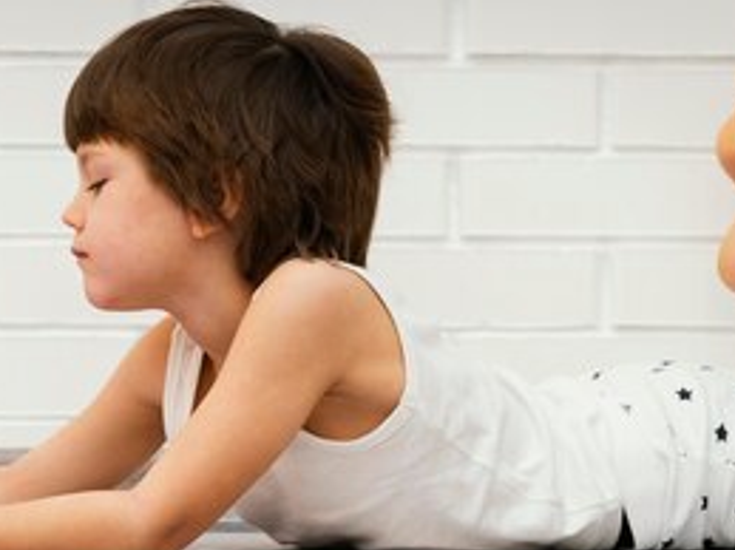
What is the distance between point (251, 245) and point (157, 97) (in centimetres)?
16

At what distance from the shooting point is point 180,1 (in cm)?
258

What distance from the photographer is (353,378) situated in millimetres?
2013

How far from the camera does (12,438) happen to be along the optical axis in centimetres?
259

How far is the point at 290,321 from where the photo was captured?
1938mm

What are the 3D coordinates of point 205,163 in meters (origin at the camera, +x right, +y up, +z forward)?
(-0.14, 0.10, 2.03)

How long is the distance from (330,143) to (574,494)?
403 mm

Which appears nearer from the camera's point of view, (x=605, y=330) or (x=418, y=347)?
(x=418, y=347)

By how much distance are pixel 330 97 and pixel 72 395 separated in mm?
644

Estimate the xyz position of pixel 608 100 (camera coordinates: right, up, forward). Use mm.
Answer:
(272, 197, 2629)

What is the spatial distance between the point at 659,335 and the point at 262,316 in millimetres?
800

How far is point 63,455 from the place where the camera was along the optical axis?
225cm

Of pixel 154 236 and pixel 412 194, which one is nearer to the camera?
pixel 154 236

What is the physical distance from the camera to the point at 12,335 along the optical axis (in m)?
2.59

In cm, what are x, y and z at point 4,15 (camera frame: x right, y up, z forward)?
(-41, 29, 259)

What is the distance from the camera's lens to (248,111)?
6.70ft

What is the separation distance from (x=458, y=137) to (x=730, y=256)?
19.1 inches

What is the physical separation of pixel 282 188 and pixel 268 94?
8 cm

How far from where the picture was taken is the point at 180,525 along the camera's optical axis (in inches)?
74.9

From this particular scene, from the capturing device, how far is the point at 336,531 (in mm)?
2157

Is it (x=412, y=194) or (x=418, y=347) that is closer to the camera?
(x=418, y=347)
